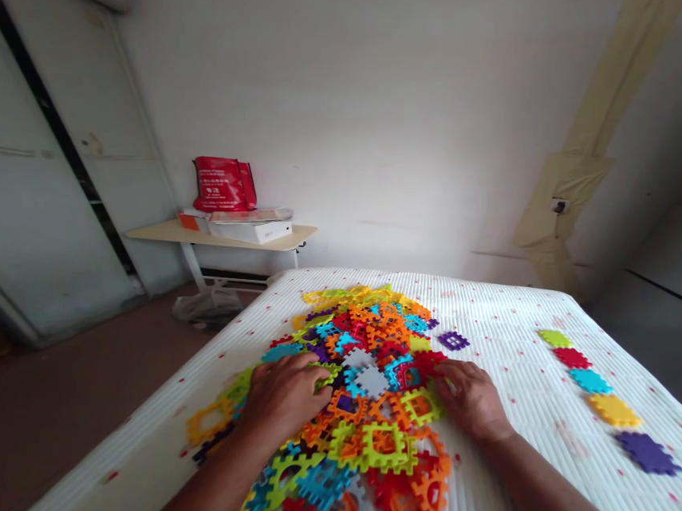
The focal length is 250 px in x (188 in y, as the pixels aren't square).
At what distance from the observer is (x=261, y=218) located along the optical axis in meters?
1.402

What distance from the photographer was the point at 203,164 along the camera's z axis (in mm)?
1386

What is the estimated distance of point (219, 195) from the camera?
1.395m

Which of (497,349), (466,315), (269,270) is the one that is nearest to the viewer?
(497,349)

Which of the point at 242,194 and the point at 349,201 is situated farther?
the point at 242,194

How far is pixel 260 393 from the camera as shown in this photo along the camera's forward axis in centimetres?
32.4

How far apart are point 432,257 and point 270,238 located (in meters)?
0.840

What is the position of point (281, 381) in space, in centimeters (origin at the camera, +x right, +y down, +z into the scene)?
(-6.6, 19.8, 31.9)

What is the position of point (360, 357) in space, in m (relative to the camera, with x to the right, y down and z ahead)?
(0.035, 0.227, 0.423)

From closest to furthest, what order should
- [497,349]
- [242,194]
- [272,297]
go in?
[497,349]
[272,297]
[242,194]

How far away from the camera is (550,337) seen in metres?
0.464

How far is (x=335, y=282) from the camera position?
0.727m

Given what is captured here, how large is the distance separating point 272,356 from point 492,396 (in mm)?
340

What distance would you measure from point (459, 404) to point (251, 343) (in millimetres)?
387

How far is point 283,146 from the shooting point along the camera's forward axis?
129.9 cm

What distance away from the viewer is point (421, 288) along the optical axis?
67.2cm

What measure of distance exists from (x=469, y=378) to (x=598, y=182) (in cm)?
133.9

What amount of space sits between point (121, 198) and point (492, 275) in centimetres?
203.3

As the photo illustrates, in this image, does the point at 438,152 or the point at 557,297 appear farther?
the point at 438,152

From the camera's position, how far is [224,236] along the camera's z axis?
1311mm

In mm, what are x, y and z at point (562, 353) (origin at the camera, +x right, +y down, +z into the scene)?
(440, 264, 419)

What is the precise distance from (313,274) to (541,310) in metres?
0.637

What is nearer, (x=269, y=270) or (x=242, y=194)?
(x=242, y=194)
